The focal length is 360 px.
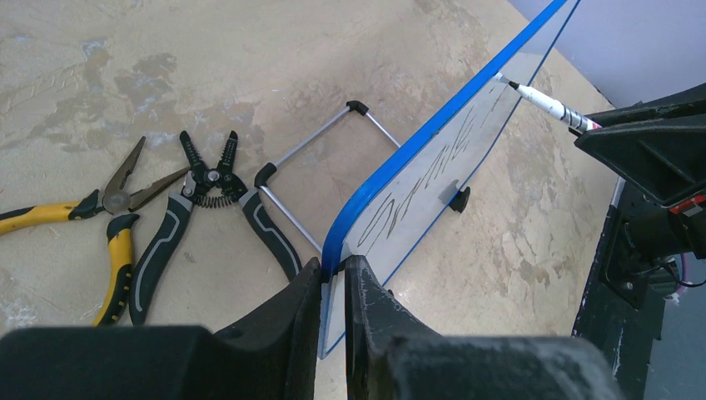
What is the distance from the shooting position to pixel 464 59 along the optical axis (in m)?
0.502

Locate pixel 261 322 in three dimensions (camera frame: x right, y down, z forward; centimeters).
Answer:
(-2.1, 2.6, 7.8)

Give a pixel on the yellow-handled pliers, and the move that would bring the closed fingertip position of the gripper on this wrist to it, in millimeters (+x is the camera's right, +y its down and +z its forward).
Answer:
(100, 209), offset (-188, -19, 120)

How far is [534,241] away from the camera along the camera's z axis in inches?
17.26

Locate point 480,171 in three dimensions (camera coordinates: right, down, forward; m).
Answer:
(0.151, -0.040, 0.442)

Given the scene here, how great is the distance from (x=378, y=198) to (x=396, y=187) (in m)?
0.017

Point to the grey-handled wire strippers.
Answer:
[206,177]

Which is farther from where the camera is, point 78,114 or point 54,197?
point 78,114

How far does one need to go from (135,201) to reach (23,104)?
11.5 cm

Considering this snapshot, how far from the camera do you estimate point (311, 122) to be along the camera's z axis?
0.370m

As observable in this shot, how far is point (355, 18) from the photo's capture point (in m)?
0.445

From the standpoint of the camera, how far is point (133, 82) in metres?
0.314

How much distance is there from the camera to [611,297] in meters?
0.451

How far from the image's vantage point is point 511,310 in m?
0.390

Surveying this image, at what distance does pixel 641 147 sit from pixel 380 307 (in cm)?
23.8

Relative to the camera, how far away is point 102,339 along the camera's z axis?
0.033 metres

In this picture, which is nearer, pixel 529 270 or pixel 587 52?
pixel 529 270

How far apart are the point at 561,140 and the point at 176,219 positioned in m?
0.521

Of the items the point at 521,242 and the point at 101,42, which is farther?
the point at 521,242
